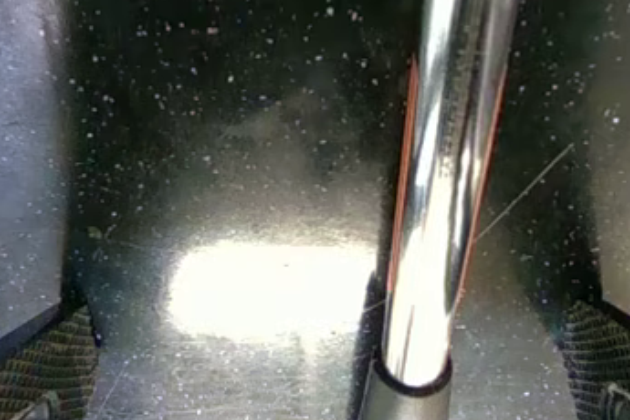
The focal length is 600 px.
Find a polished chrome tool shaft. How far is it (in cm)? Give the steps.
Location: (453, 68)
Opposite edges: (407, 115), (496, 128)
Size in pixels = sqrt((496 - 407)**2 + (128 - 115)**2) = 90 px
Real size ~ 1.1 cm
Distance = focal length * real size / size in pixels = 600 * 1.1 / 90 = 7.3 cm
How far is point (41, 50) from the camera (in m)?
0.076
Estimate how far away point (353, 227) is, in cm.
9.0
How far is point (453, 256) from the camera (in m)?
0.085
